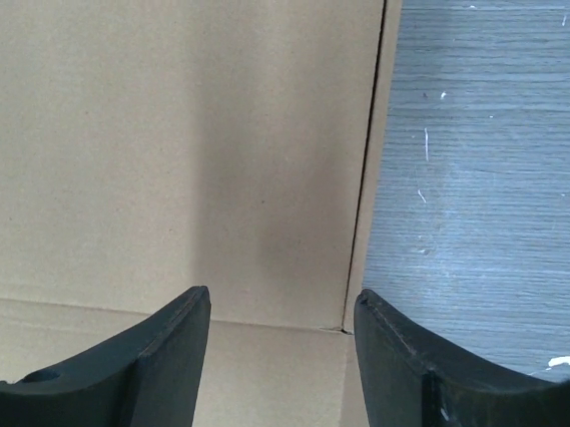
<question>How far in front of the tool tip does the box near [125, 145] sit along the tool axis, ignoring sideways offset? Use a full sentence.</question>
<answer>Ignoring sideways offset, the box near [125, 145] is ahead of the fingertips along the gripper's pointing direction by 0.057 metres.</answer>
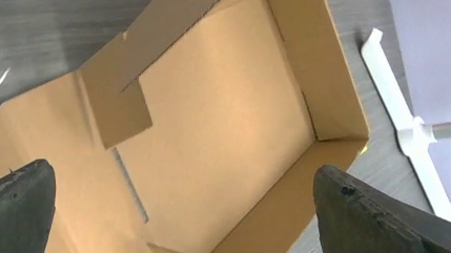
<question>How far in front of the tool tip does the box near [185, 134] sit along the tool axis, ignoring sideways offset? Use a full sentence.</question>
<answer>Ignoring sideways offset, the box near [185, 134] is ahead of the fingertips along the gripper's pointing direction by 0.145 metres.</answer>
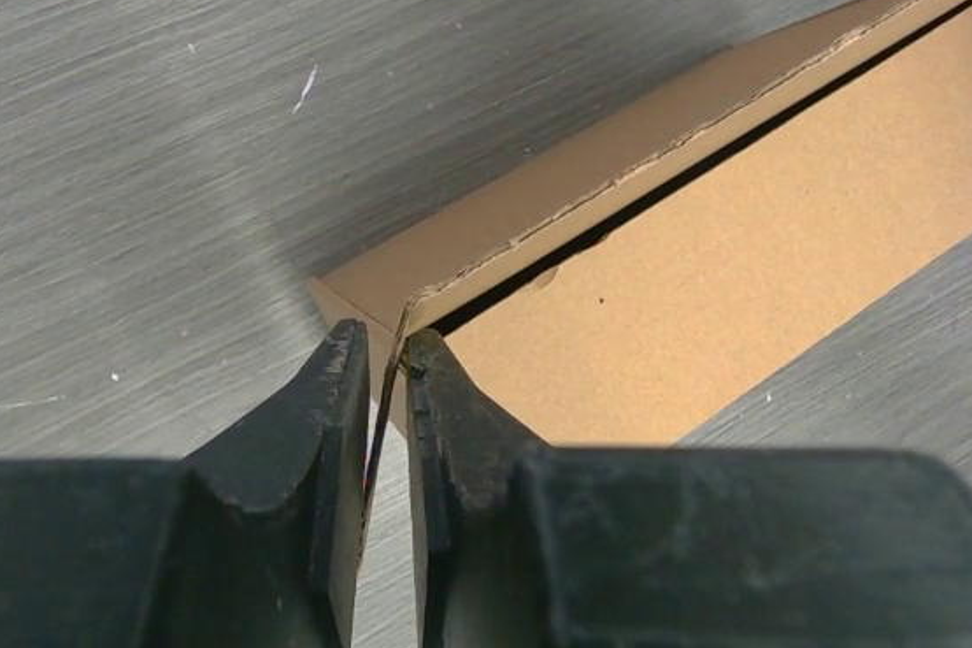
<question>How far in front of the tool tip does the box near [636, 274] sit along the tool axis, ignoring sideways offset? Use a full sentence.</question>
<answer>Ignoring sideways offset, the box near [636, 274] is ahead of the fingertips along the gripper's pointing direction by 0.033 metres.</answer>
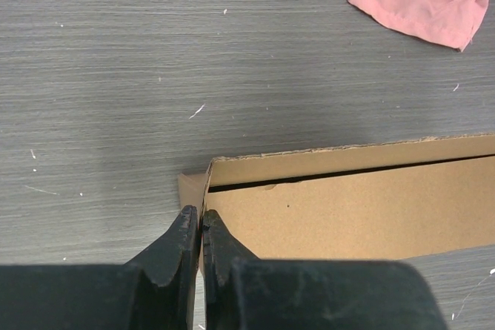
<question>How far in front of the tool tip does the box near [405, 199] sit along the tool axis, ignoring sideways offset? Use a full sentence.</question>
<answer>Ignoring sideways offset, the box near [405, 199] is ahead of the fingertips along the gripper's pointing direction by 0.034 metres.</answer>
